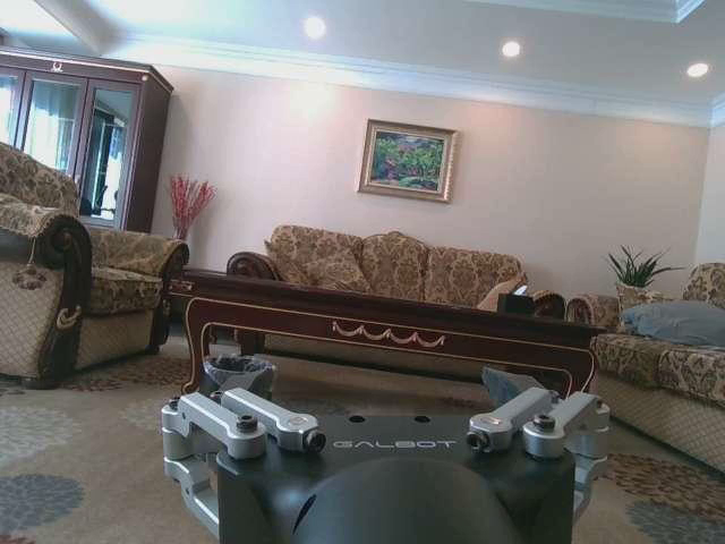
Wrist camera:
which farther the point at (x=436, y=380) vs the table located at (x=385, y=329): The point at (x=436, y=380).
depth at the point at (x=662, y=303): 2.30 m.
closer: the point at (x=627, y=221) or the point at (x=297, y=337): The point at (x=297, y=337).
